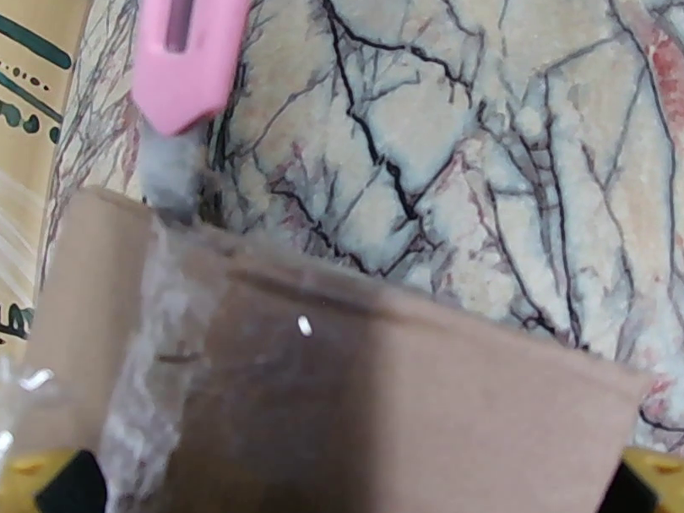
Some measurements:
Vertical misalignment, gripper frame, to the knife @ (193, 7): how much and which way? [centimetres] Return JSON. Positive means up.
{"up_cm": 7.1}
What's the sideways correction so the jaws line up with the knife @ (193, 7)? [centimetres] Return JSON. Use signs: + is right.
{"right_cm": -2.2}
